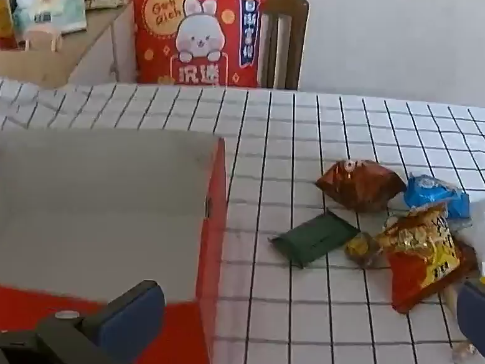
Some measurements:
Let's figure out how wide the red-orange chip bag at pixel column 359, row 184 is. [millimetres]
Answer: 74 mm.
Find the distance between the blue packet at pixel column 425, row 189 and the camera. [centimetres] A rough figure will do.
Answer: 49 cm.
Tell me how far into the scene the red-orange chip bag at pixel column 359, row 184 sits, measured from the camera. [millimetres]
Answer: 500 mm.
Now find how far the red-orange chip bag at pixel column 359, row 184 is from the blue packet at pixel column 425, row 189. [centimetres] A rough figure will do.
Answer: 7 cm.
